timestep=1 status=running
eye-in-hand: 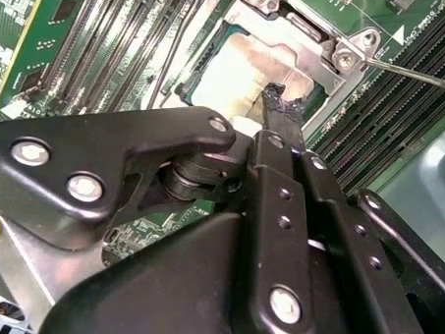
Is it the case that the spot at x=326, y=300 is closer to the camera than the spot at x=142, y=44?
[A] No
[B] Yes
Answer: [B]
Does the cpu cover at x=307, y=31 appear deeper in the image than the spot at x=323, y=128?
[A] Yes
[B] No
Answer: [B]
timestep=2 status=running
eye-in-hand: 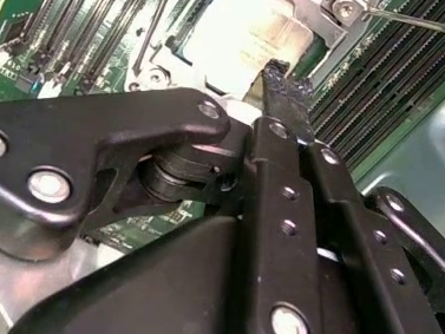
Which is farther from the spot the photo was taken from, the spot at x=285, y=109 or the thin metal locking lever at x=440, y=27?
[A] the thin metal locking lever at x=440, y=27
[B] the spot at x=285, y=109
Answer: [A]
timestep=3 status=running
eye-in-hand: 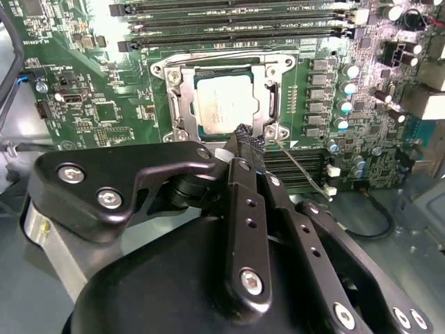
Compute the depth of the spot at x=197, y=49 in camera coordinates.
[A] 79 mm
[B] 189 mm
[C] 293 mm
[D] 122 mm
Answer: [B]
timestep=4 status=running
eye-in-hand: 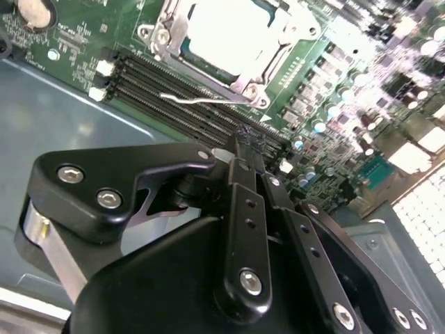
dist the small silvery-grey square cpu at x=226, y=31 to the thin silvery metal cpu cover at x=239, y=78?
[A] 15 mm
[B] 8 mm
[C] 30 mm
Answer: [C]
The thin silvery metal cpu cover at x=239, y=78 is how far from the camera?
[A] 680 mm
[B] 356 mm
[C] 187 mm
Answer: [C]
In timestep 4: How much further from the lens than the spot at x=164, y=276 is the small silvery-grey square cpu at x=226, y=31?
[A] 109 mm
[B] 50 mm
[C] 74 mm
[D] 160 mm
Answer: [A]
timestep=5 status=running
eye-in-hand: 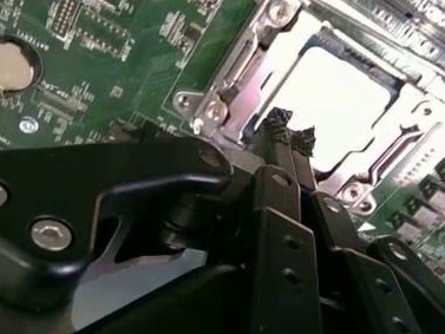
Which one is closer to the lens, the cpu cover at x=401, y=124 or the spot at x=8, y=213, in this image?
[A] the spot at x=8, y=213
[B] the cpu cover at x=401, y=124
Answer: [A]
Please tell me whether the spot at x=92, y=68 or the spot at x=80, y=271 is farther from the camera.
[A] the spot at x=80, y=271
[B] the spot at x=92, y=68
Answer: [B]
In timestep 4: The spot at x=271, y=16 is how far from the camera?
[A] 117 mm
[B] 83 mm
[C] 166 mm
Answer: [C]
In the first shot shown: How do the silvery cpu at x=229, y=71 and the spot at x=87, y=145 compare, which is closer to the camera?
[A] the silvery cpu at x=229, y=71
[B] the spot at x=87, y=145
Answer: [B]
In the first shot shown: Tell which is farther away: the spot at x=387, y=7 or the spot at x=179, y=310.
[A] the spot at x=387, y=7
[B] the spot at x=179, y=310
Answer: [A]
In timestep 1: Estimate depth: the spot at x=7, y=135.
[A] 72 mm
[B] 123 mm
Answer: [A]
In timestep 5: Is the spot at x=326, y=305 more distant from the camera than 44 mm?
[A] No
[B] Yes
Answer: [B]
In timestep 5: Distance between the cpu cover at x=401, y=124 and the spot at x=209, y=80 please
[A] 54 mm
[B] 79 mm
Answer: [B]
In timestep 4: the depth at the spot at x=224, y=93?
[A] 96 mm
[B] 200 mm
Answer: [B]
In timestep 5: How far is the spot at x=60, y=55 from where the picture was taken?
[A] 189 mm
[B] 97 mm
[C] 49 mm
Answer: [A]
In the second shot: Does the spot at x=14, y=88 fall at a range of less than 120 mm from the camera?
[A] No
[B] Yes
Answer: [A]
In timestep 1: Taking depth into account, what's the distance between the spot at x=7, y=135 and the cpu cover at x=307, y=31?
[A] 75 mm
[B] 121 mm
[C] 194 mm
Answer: [B]
